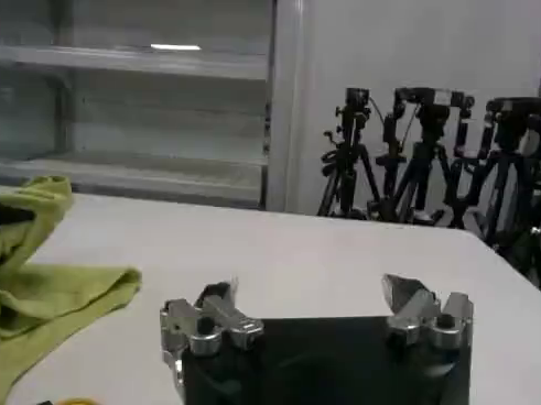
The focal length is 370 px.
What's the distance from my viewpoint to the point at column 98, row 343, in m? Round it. Somewhere near 0.32 metres.
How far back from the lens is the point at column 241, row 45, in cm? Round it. Estimated at 144 centimetres.
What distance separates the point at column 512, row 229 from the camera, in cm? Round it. It's 109 centimetres away.
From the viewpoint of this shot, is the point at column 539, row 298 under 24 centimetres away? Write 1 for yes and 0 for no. 0
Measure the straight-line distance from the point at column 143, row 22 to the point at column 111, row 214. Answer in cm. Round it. About 111 centimetres apart.
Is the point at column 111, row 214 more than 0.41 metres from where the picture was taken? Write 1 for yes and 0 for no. 1
